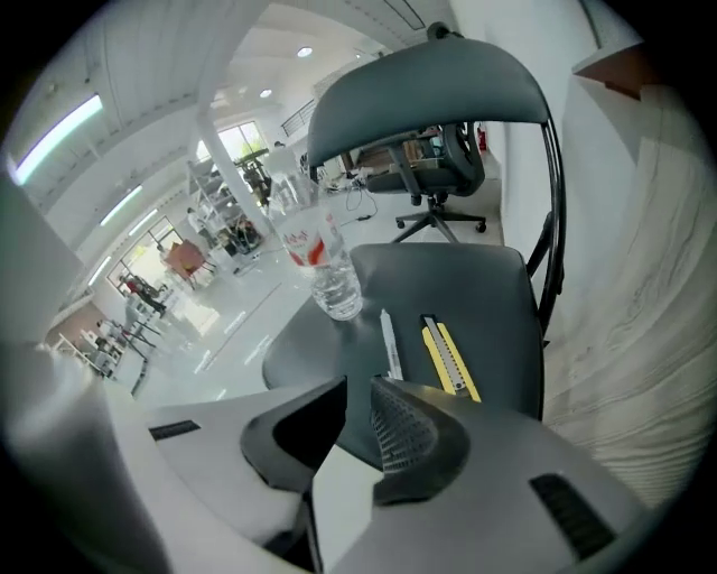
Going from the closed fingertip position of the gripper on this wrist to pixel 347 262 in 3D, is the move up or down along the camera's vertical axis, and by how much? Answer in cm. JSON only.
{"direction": "up", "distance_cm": 8.8}

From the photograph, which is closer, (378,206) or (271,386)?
(271,386)

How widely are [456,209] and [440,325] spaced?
1.262 m

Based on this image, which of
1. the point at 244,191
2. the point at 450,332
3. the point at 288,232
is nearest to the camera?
the point at 288,232

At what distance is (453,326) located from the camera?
0.188 metres

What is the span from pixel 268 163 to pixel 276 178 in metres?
0.018

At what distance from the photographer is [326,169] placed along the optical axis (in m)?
3.411

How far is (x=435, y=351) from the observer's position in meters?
0.164

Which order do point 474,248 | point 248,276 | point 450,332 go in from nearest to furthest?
point 450,332 → point 474,248 → point 248,276

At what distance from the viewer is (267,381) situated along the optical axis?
21.5cm

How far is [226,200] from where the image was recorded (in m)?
2.404

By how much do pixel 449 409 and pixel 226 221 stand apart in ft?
12.134

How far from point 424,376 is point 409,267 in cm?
18.8

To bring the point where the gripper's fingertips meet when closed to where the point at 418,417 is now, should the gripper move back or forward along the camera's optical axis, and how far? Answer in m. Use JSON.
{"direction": "back", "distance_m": 0.051}

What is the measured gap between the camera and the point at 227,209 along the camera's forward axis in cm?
245.4

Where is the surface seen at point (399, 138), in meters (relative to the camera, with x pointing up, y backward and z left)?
(0.584, -0.507, -0.150)

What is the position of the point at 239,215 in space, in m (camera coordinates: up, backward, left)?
(1.406, -2.608, 2.260)

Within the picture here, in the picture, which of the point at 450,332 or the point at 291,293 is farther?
the point at 291,293

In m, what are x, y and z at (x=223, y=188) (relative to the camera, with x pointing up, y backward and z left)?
(1.868, -2.304, 2.497)

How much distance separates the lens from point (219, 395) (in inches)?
29.18

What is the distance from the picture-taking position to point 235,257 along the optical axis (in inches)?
101.45

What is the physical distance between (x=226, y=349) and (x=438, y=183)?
5.318 feet

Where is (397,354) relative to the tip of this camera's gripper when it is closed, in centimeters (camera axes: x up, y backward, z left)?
(-2.0, -7.7, -4.9)

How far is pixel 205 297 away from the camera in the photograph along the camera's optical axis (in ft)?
6.124

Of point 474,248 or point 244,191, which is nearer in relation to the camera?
point 474,248

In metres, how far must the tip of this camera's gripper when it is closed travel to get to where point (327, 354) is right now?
0.122

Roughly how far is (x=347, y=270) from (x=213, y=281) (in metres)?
3.045
